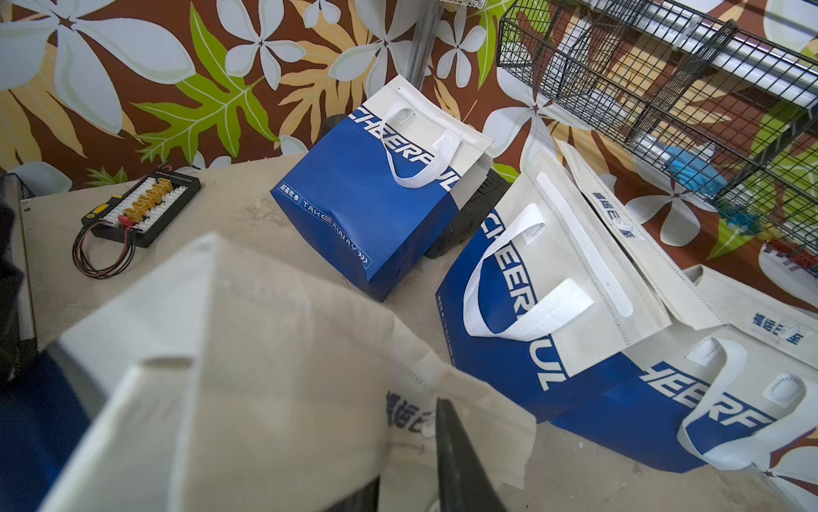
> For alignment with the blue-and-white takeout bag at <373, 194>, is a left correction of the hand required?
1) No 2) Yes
2)
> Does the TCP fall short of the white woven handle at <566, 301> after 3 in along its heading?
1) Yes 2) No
1)
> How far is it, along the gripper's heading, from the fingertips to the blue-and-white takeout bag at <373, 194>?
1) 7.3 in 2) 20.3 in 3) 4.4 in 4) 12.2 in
4)
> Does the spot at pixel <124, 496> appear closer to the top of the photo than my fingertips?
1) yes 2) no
2)
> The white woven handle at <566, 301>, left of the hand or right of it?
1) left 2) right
2)
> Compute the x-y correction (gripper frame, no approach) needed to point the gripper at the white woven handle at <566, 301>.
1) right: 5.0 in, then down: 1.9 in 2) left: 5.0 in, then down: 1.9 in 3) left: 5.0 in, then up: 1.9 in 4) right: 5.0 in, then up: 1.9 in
1)
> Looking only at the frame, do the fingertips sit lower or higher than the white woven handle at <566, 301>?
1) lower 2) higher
1)
